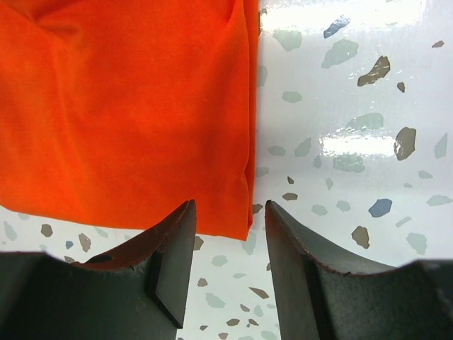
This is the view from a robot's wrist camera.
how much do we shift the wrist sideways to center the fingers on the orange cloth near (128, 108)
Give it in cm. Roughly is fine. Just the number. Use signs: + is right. -7
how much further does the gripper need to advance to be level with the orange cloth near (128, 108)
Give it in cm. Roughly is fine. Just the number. 7
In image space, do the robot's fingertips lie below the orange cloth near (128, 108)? yes
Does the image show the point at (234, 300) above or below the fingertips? below
